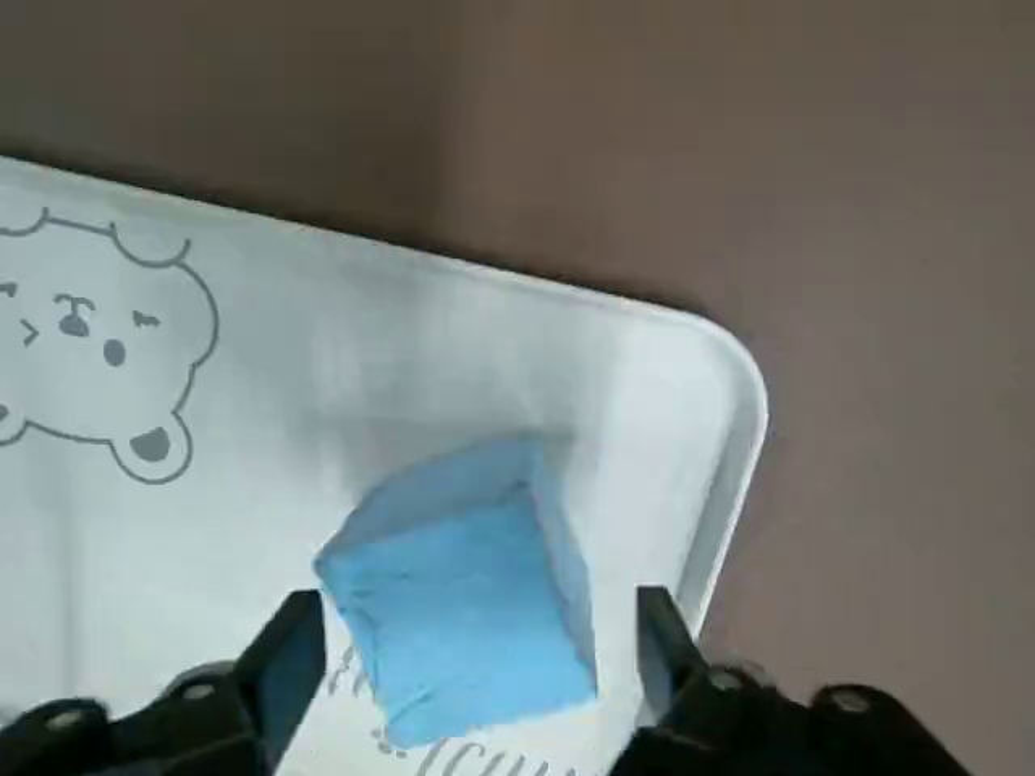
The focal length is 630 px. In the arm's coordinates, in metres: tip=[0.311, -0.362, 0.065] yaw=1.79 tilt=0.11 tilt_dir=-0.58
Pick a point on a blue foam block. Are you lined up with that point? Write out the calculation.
Blue foam block: at (460, 584)
Going straight down, the gripper lands at: (485, 609)
Gap right in the image: about -0.005 m
Gap up in the image: about 0.010 m
Image right, in the arm's axes = (cos(yaw), sin(yaw)) = (cos(1.79), sin(1.79)) = (-0.217, 0.976)
Image up, in the arm's axes = (-sin(yaw), cos(yaw)) = (-0.976, -0.217)
Move = gap right * image right + gap up * image up = -0.005 * (-0.217, 0.976) + 0.010 * (-0.976, -0.217) = (-0.009, -0.007) m
New position = tip + move = (0.311, -0.362) + (-0.009, -0.007) = (0.302, -0.369) m
Distance to move = sqrt((-0.009)^2 + (-0.007)^2) = 0.011 m
Lined up (within 0.02 m)? 0.011 < 0.02, so yes
